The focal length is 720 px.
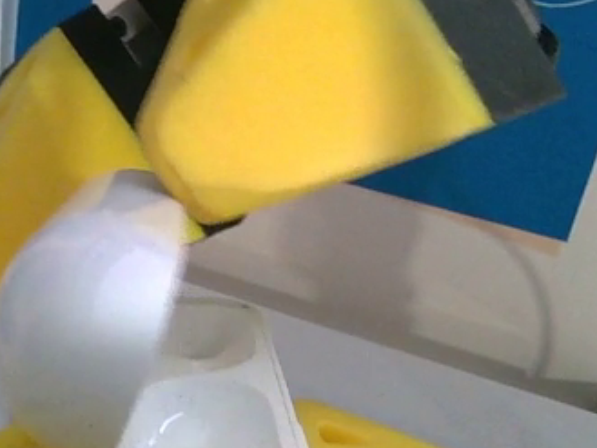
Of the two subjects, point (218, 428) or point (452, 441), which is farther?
point (452, 441)

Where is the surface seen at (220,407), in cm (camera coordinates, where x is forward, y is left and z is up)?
(6.6, 0.7, -1.7)

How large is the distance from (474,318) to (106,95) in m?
0.658

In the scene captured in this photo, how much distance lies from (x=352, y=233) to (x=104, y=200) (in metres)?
0.696

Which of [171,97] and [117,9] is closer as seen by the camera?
[171,97]

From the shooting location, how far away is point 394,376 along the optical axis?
666 mm

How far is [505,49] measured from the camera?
0.098m

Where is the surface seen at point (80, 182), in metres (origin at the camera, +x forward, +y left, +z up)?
(0.136, 0.043, 0.008)

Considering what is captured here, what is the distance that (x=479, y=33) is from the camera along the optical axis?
0.093 m

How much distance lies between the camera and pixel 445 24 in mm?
86

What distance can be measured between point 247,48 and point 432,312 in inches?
28.09

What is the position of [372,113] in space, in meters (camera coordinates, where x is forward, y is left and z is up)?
(0.084, -0.008, 0.013)

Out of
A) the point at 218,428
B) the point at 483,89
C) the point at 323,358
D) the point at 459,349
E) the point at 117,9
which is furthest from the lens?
the point at 459,349

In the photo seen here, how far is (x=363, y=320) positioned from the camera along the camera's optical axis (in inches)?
31.16

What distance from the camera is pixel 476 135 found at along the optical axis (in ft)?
2.305

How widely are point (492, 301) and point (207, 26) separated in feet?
2.313

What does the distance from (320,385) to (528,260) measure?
24.8 centimetres

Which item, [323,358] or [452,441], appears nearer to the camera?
[452,441]

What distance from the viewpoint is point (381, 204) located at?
74.7cm

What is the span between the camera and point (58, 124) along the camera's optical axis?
136mm

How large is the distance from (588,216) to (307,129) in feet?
2.209

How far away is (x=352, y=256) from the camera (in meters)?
0.772

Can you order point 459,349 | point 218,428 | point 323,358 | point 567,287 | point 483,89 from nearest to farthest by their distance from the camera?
point 218,428
point 483,89
point 323,358
point 567,287
point 459,349
